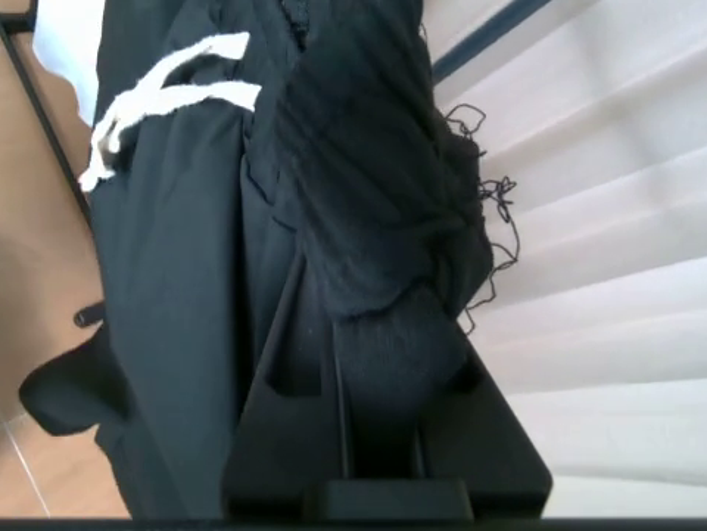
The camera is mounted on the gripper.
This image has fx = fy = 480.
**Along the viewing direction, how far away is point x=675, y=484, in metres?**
Approximately 0.857m

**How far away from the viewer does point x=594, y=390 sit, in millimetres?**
Approximately 899mm

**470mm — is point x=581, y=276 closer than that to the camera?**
Nope

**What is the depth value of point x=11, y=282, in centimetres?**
Approximately 96.5cm

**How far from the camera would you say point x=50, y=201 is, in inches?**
Approximately 41.3in

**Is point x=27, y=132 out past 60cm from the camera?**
Yep

